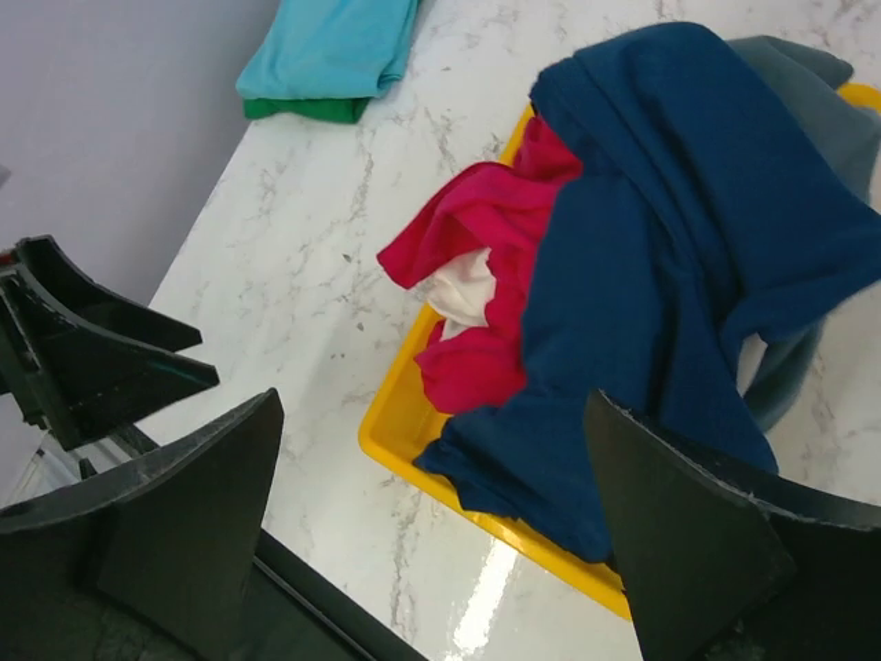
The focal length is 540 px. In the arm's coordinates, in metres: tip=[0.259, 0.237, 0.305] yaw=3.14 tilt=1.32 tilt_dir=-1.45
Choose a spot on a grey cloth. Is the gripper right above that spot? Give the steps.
Grey cloth: pixel (803, 75)
Going straight down, the gripper lands at: (577, 487)
Gap right in the image ≈ 0.151 m
Gap up in the image ≈ 0.194 m
Image right, in the arm's axes = (cos(yaw), sin(yaw)) = (cos(3.14), sin(3.14)) = (-1.000, 0.002)
Image up, in the arm's axes = (-sin(yaw), cos(yaw)) = (-0.002, -1.000)
Move = gap right × image right + gap up × image up = 0.151 × (-1.000, 0.002) + 0.194 × (-0.002, -1.000) = (-0.151, -0.194) m
Goal = tip + move = (0.259, 0.237) + (-0.151, -0.194) = (0.108, 0.043) m
Length of the move = √((-0.151)² + (-0.194)²) = 0.246 m
Lined up (within 0.02 m)? 0.246 ≥ 0.02, so no
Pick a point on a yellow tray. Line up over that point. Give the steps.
Yellow tray: pixel (402, 420)
Going straight down, the gripper lands at: (577, 487)
Gap right in the image ≈ -0.153 m
Gap up in the image ≈ 0.074 m
Image right, in the arm's axes = (cos(yaw), sin(yaw)) = (cos(3.14), sin(3.14)) = (-1.000, 0.002)
Image up, in the arm's axes = (-sin(yaw), cos(yaw)) = (-0.002, -1.000)
Move = gap right × image right + gap up × image up = -0.153 × (-1.000, 0.002) + 0.074 × (-0.002, -1.000) = (0.153, -0.074) m
Goal = tip + move = (0.259, 0.237) + (0.153, -0.074) = (0.412, 0.163) m
Length of the move = √(0.153² + (-0.074)²) = 0.170 m
Lined up before moving (within 0.02 m)? 0.170 ≥ 0.02, so no
